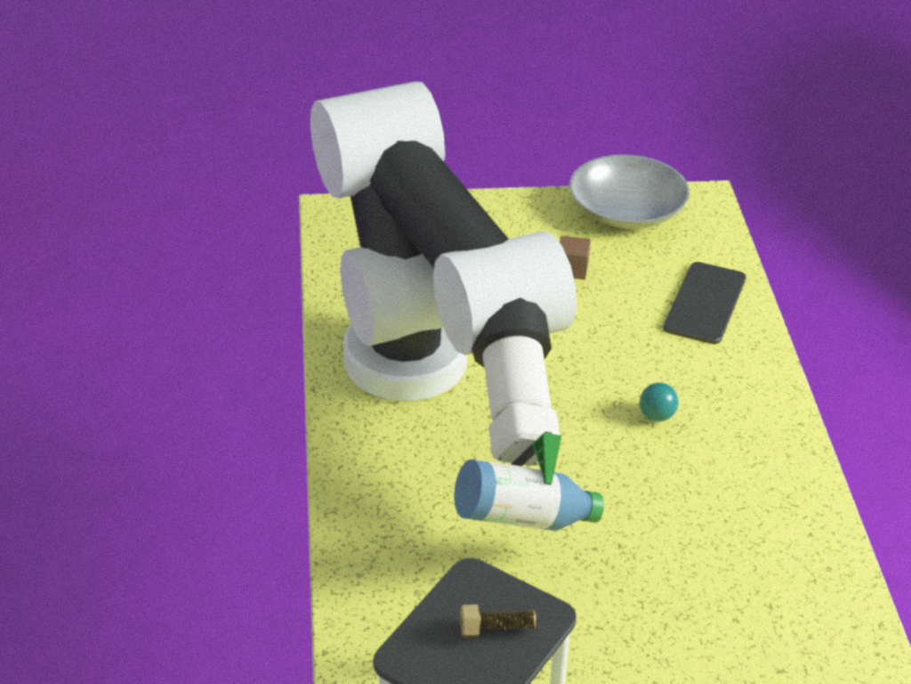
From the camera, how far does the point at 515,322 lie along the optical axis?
1624 millimetres

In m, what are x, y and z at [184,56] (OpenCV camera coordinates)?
(-0.655, -0.690, 3.995)

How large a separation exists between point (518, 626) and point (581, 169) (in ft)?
2.86

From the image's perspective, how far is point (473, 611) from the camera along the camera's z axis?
1.37 m

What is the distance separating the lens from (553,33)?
412.3cm

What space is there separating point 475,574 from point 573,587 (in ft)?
0.64

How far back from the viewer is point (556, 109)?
12.610 ft

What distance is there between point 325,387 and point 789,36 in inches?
104.01

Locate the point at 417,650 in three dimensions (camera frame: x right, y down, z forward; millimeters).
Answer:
(-31, 255, 1367)

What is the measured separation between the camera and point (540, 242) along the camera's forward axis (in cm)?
167.2

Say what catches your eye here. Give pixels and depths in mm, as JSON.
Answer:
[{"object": "bottle", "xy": [522, 497], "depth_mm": 1529}, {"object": "ball", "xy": [658, 402], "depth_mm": 1760}]

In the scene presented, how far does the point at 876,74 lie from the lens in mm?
4000

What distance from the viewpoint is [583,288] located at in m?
1.97

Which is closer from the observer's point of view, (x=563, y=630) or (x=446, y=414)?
(x=563, y=630)

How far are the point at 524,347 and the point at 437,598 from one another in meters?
0.31

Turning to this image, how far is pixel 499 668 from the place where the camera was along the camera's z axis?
1354 millimetres

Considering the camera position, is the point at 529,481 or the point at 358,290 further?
the point at 358,290

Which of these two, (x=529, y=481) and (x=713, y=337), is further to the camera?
(x=713, y=337)
